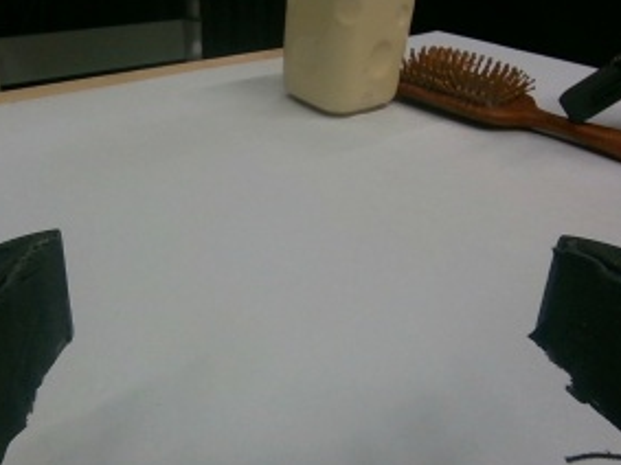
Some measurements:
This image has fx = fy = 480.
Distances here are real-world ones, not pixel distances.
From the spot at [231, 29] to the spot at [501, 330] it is 208.9 cm.
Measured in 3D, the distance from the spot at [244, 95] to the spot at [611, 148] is 29.8 cm.
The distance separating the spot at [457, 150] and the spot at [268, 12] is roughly 203.1 cm.
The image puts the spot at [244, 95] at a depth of 43.9 cm.
